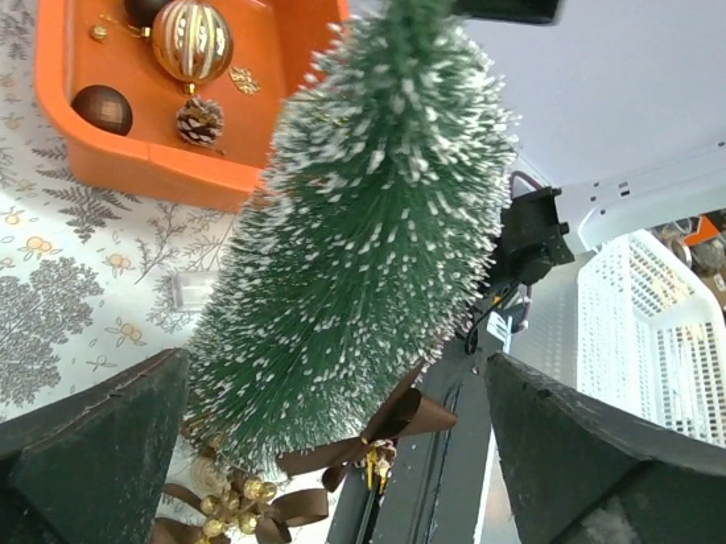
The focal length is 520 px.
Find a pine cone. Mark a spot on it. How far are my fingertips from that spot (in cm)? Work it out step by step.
Where the fingertips would meet: pixel (333, 363), depth ≈ 14.9 cm
Pine cone: pixel (201, 116), depth ≈ 47.3 cm
Ahead = object depth − fingertip depth = 47.3 − 14.9 = 32.4 cm
Right of the fingertips ≈ -12.6 cm
Down from the fingertips ≈ -18.5 cm
Total distance = √(ahead² + right² + down²) = √(32.4² + (-12.6)² + (-18.5)²) = 39.4 cm
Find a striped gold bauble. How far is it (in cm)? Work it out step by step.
Pixel: (193, 34)
Edge pixels: (165, 68), (220, 13)
Size in pixels = √((220 − 165)² + (68 − 13)²) = 78 px
Actual size ≈ 7.3 cm
Distance = focal length × actual size ÷ size in pixels = 520 × 7.3 ÷ 78 = 48.7 cm
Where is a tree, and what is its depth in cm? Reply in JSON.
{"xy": [357, 262], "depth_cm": 14.0}
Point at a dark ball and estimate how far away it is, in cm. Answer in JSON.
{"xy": [102, 106], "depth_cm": 41.7}
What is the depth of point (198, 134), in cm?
47.7
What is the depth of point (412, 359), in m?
0.187
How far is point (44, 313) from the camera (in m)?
0.381
